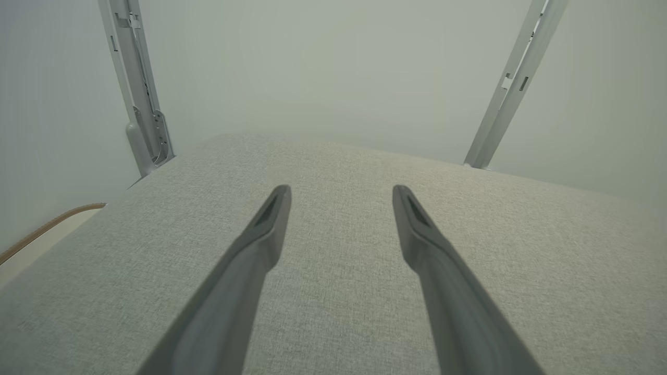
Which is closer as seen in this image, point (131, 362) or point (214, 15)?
point (131, 362)

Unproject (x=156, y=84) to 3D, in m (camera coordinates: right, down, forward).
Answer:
(-0.561, -0.290, 0.772)

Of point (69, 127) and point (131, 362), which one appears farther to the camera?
point (69, 127)

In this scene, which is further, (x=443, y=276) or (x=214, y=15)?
(x=214, y=15)

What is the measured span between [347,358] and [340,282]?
0.192 ft

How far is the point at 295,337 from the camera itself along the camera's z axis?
181 mm

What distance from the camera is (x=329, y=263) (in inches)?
9.23

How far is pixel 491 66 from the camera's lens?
24.64 inches

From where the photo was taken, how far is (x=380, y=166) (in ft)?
1.30

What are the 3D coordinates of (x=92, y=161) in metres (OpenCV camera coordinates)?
(-0.581, -0.036, 0.579)

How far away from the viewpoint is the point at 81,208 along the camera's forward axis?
0.53 metres

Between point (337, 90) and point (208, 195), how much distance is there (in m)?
0.52

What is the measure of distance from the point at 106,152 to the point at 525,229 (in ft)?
2.88

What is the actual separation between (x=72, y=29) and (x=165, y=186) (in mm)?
488

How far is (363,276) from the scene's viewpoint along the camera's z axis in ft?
0.74

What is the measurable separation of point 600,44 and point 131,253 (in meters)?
0.95

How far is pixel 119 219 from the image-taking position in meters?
0.26

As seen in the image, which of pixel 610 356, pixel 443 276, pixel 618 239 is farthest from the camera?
pixel 618 239

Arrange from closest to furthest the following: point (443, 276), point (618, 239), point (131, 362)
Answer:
point (443, 276) < point (131, 362) < point (618, 239)

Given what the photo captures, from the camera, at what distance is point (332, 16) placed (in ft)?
2.03

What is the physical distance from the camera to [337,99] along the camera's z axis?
0.72 m

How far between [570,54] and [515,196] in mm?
482

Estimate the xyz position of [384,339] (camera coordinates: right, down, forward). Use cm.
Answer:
(3.6, 12.1, 18.6)
